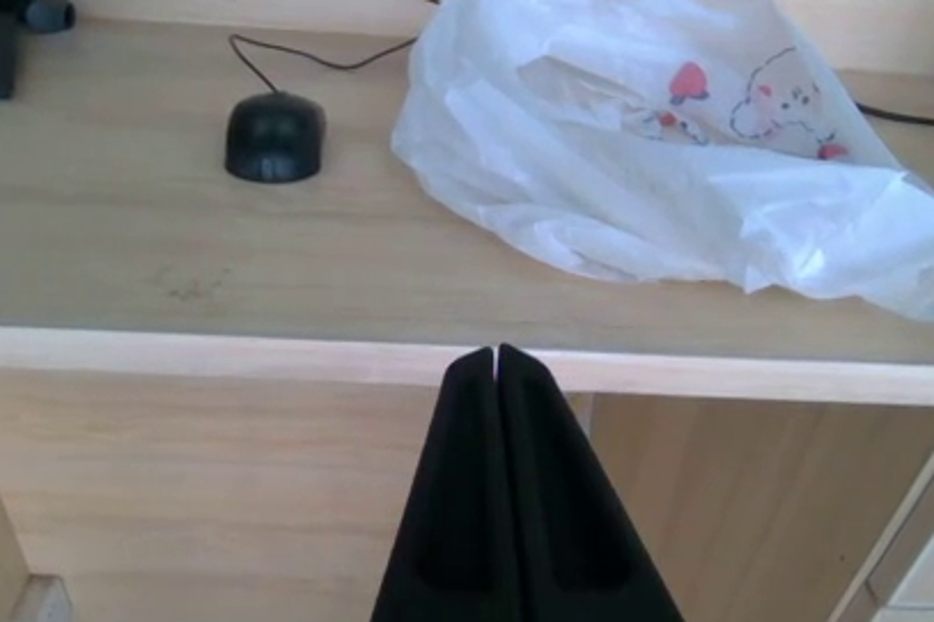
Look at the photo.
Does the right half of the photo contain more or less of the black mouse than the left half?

less

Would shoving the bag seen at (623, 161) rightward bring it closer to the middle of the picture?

no

